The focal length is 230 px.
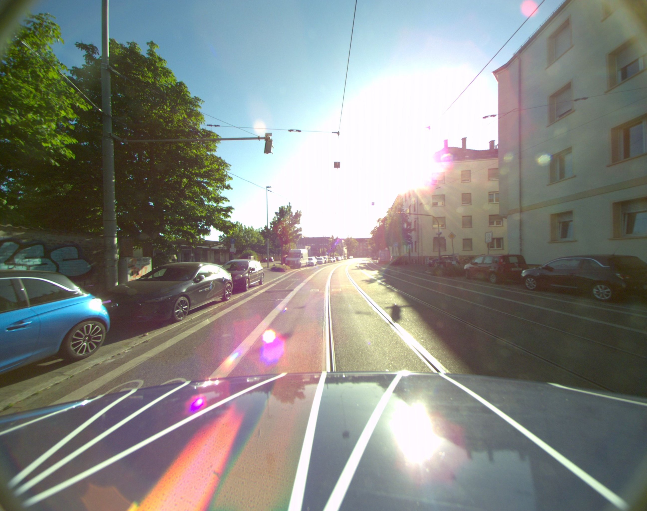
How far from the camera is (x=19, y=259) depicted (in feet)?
18.6

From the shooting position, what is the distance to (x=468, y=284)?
1231 centimetres

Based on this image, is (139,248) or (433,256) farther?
(433,256)

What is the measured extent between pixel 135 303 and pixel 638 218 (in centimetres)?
1774

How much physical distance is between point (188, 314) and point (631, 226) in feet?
56.4

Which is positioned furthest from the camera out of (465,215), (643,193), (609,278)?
(465,215)

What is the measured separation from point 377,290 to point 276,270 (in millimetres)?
14737

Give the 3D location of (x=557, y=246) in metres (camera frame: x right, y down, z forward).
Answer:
(12.21, -0.58, 11.91)

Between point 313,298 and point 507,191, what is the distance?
49.6 ft

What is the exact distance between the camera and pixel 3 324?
2.87 meters

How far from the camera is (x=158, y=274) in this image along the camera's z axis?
689cm

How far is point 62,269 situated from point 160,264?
544cm

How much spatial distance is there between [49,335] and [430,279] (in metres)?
15.7

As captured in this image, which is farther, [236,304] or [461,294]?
[461,294]

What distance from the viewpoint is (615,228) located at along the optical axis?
9.61 metres

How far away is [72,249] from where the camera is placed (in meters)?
6.88

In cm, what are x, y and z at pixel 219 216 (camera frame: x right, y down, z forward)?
(-632, -250, 1364)

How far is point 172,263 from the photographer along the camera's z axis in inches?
573

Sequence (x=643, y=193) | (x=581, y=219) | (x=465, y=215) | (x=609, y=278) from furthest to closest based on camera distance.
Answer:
(x=465, y=215) > (x=581, y=219) > (x=643, y=193) > (x=609, y=278)

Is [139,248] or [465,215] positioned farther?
[465,215]

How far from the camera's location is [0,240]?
17.5 feet

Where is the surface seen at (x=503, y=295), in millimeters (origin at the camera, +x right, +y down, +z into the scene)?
(7051, 1463, 8946)

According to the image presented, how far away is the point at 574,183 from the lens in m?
11.0
